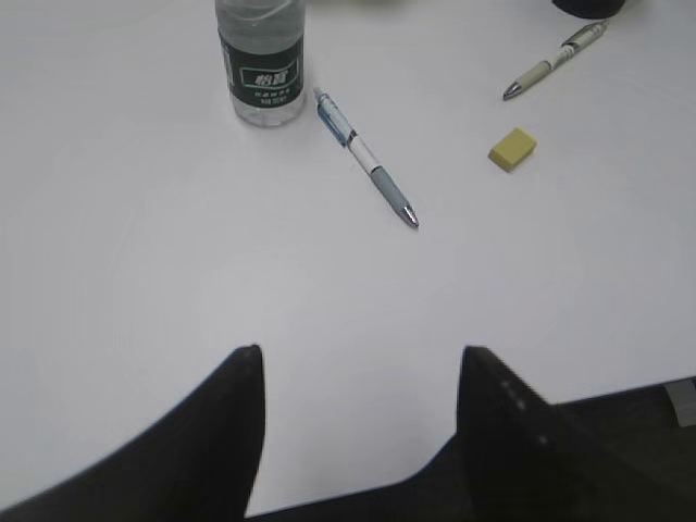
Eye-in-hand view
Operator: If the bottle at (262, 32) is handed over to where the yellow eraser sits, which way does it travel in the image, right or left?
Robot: Right
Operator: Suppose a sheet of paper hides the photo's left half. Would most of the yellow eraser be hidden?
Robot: No
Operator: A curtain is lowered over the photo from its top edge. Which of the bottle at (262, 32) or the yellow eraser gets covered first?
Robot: The bottle
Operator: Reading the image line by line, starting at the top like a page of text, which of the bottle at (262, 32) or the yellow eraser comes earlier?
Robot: The bottle
